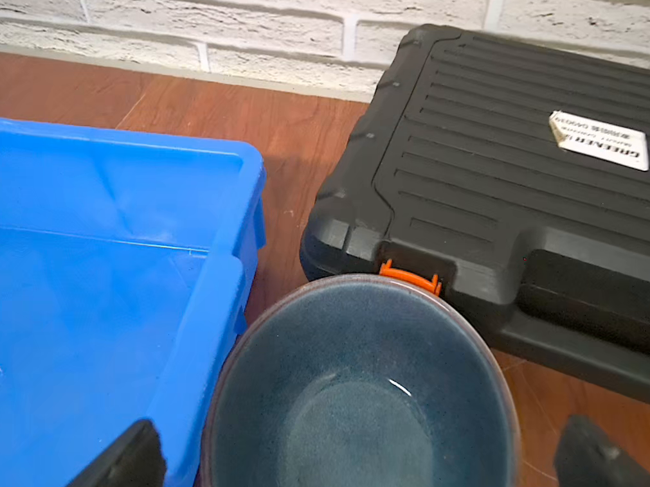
Please find the distance between the case seen at <635, 232> and the gripper's fingertips. I need it in centimetres. Answer in a sentence. The Euclidean distance from the gripper fingertips to the case seen at <635, 232> is 23.3cm.
Check the distance from my fingertips to the dark bowl seen at <352, 473>. I need it in centimetres. Answer in a sentence. The dark bowl seen at <352, 473> is located 16.7cm from the end effector's fingertips.
What advance is still needed to bring the fingertips level with the bin seen at <246, 193> in centimetres? Answer in a sentence. Looking down the gripper's axis, the fingertips are behind the bin seen at <246, 193> by 15.3cm.
The bin seen at <246, 193> sideways from the fingers: how far in centimetres? Answer in a sentence. Seen from the wrist camera, the bin seen at <246, 193> is offset from the fingertips by 5.9cm left.
